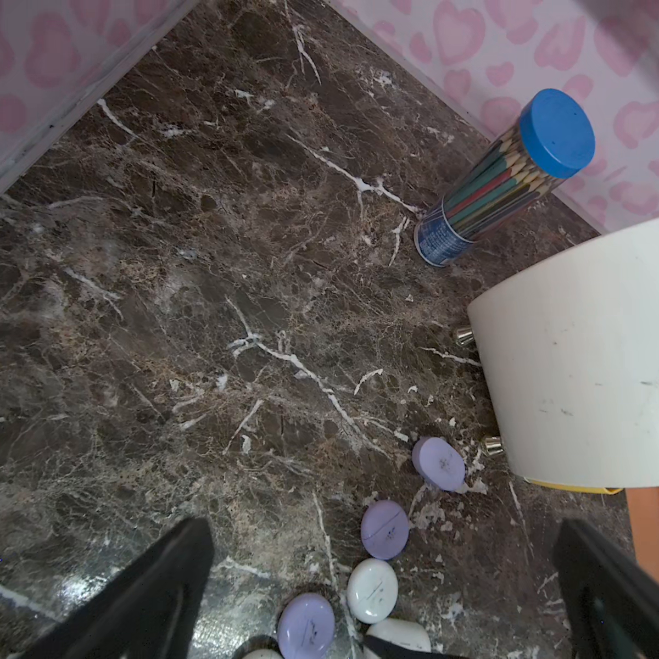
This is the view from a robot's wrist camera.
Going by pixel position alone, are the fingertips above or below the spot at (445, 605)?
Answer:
Above.
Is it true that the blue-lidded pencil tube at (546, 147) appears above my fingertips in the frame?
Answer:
Yes.
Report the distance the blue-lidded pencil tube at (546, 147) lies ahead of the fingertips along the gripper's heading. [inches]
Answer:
9.9 inches.
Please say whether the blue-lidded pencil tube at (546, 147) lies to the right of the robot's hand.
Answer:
Yes.
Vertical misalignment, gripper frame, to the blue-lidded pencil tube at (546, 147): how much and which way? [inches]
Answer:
Up by 3.0 inches.
